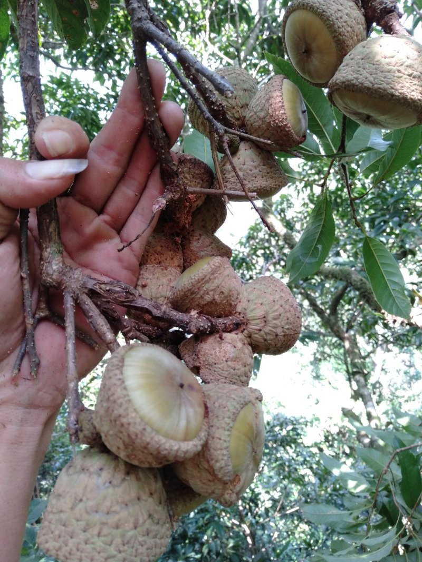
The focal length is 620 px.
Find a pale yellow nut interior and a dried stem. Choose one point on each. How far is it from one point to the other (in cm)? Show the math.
Pale yellow nut interior: at (163, 393), depth ≈ 25.8 cm
Dried stem: at (72, 369), depth ≈ 27.4 cm
Offset in the image plane ≈ 4.2 cm
Depth offset = 27.4 - 25.8 = 1.6 cm
Total distance = √(offset in the image plane² + depth offset²) = √(4.2² + 1.6²) = 4.5 cm
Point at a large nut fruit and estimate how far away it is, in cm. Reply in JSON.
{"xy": [150, 406], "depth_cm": 25.3}
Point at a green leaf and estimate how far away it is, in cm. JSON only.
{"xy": [312, 105], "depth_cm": 40.9}
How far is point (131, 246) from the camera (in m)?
0.369
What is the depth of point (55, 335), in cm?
35.9
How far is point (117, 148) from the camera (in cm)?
35.8
